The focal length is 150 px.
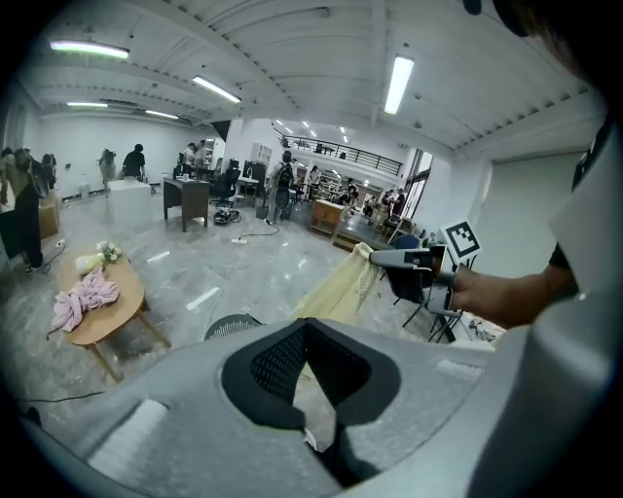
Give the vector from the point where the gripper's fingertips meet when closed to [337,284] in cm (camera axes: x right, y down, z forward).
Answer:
(4.5, 1.8, 15.7)

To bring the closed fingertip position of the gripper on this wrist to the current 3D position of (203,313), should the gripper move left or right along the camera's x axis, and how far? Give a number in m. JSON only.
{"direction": "left", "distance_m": 0.830}

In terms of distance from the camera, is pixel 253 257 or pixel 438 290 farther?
pixel 253 257

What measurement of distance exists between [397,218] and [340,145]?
10.562 feet

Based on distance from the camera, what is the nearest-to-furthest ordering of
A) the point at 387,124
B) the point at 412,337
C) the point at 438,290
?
the point at 438,290 < the point at 412,337 < the point at 387,124

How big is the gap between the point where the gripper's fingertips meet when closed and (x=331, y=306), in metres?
0.16

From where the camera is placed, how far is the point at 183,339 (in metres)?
0.71

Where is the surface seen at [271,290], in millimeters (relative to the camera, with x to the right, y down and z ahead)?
(-382, 447, 1429)

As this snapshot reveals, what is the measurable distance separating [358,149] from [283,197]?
3.64 m

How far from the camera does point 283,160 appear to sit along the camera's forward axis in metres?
2.73

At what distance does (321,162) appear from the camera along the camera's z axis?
4901 mm

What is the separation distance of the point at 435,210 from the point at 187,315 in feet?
14.36

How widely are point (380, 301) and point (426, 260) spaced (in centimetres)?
181.0

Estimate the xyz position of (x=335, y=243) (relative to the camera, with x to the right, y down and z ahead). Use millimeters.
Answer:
(558, -57, 3070)

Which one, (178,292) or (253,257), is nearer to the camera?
(178,292)

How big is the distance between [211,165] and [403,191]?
21.320 ft

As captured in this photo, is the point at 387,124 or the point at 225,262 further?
the point at 387,124

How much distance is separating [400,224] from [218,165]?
19.002ft

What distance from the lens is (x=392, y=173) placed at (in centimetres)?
441.4

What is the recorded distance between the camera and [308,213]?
3981mm

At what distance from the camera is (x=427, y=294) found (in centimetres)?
19.2

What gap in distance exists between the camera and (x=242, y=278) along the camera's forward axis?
1449 mm

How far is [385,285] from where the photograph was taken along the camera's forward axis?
82.37 inches

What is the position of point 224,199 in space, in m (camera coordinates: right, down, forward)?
(-2.254, -1.243, 3.521)

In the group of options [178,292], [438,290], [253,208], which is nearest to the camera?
[438,290]

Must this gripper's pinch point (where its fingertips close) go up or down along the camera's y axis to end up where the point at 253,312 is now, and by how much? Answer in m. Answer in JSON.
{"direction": "down", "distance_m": 0.503}

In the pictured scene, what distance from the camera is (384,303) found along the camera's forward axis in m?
1.68
